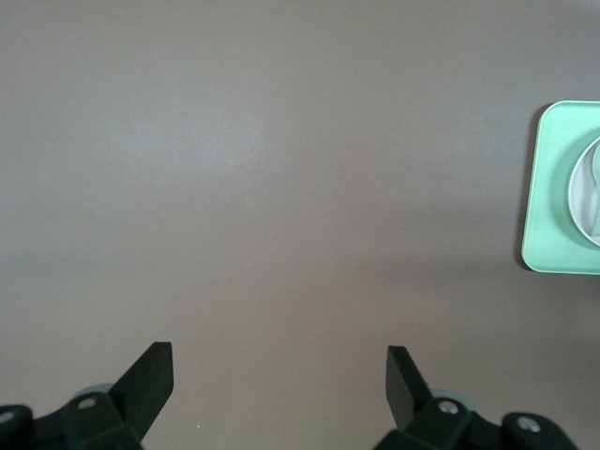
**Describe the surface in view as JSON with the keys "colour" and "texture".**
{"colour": "grey", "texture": "smooth"}

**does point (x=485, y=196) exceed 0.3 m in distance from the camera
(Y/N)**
Y

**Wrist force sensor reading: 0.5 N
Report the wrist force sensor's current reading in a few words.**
0.5 N

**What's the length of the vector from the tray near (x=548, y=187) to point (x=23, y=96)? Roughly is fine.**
about 0.86 m

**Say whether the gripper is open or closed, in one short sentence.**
The gripper is open, with a wide gap between its two black fingers.

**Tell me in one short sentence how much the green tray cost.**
I can't tell what the green tray cost from a photo.

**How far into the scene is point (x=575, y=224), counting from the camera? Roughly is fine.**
about 0.56 m

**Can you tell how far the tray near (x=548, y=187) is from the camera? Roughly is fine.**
about 0.57 m

